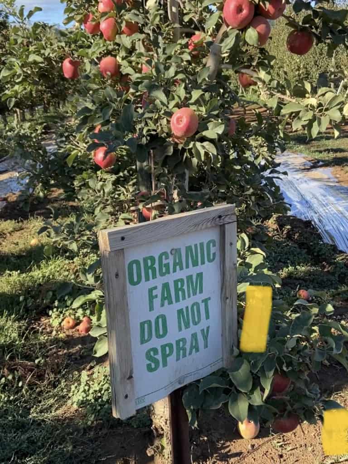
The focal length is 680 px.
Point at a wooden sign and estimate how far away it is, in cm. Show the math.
Location: (169, 303)
Edge pixels: (132, 414), (193, 212)
Span in pixels = √((193 - 132)² + (414 - 212)²) = 211 px
True span ≈ 51.1 cm
Distance = focal length × true span / span in pixels = 680 × 51.1 / 211 = 164.7 cm
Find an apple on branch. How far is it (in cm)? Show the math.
Location: (261, 29)
Edge pixels: (258, 16), (265, 43)
Span in pixels = √((265 - 258)² + (43 - 16)²) = 28 px
True span ≈ 7.7 cm
Distance = focal length × true span / span in pixels = 680 × 7.7 / 28 = 187.0 cm
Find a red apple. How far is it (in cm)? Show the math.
Location: (184, 122)
Edge pixels: (177, 136), (190, 108)
Span in pixels = √((190 - 177)² + (136 - 108)²) = 31 px
True span ≈ 8.2 cm
Distance = focal length × true span / span in pixels = 680 × 8.2 / 31 = 179.9 cm
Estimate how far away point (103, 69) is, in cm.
211.3
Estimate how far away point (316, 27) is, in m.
2.019
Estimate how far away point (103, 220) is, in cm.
229.5
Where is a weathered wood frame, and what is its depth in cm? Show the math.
Location: (119, 288)
Edge pixels: (113, 414), (214, 206)
Span in pixels = √((214 - 113)² + (414 - 206)²) = 231 px
True span ≈ 53.6 cm
Distance = focal length × true span / span in pixels = 680 × 53.6 / 231 = 157.8 cm
